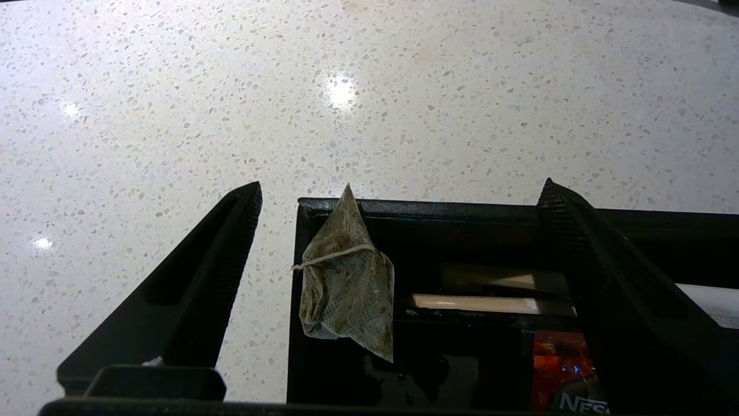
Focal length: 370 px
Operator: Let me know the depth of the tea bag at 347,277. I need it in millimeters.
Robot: roughly 116mm
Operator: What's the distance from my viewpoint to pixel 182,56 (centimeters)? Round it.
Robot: roughly 27cm
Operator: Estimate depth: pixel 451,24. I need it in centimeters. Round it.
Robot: roughly 26cm
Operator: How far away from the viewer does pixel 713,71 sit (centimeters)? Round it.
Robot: roughly 23cm
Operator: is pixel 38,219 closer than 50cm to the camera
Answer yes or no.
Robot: yes
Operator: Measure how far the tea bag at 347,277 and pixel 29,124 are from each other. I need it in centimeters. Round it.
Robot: roughly 29cm
